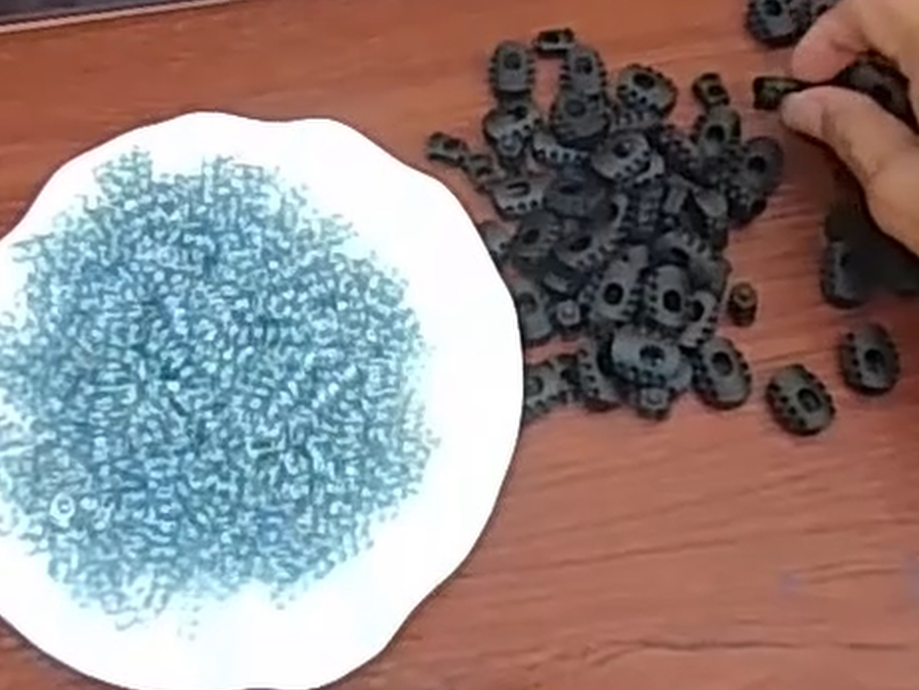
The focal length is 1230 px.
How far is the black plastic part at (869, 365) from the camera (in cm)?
40.5
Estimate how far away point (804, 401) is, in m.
0.397
